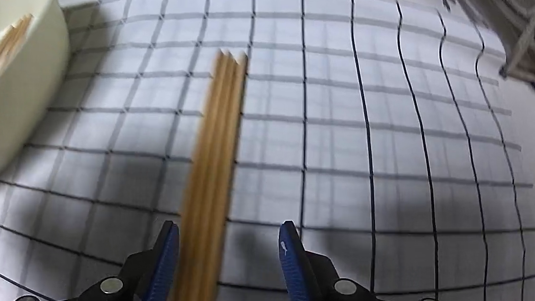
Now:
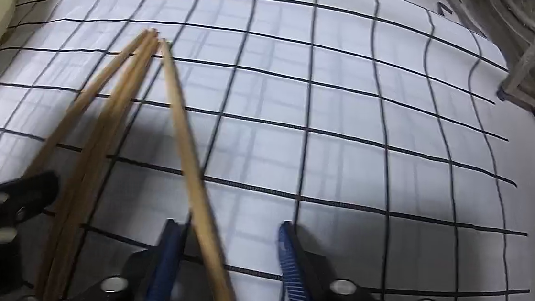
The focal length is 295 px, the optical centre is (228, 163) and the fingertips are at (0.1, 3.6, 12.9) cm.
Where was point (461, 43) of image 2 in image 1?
[467, 39]
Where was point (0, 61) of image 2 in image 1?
[75, 88]
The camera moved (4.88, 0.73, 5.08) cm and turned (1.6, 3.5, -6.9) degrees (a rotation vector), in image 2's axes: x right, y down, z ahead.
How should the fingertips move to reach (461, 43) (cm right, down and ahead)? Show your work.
In image 1: (467, 39)
Lens distortion: significant, but it mostly cancels in the depth
Corrected for the turn = (467, 39) rotated by (-1.6, -3.5, 6.9) degrees = (448, 81)
Shift in y = 81 - 43 = 38 px
Pixels from centre = 81 - 163 = -82 px
Depth = (focal length * move down - pixels from centre * move ahead) / shift = (295 * 0.73 - (-82) * 5.08) / 38 = (215.35 - (-416.56)) / 38 = 631.91 / 38 = 16.6 cm
Right of the camera ≈ 18.7 cm
Down from the camera ≈ -9.6 cm
Offset = (right, down, depth) - fingertips = (18.7, -9.6, 16.6) - (0.1, 3.6, 12.9) = (18.6, -13.2, 3.7) cm
Between the fingers? no
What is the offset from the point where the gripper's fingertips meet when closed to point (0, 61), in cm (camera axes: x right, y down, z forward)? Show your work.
In image 1: (75, 88)
Lens distortion: too large to triangulate
Depth by eye ≈ 19.2 cm
Right of the camera ≈ -20.3 cm
Down from the camera ≈ -9.1 cm
Offset = (right, down, depth) - fingertips = (-20.3, -9.1, 19.2) - (0.1, 3.6, 12.9) = (-20.4, -12.7, 6.3) cm
Between the fingers? no
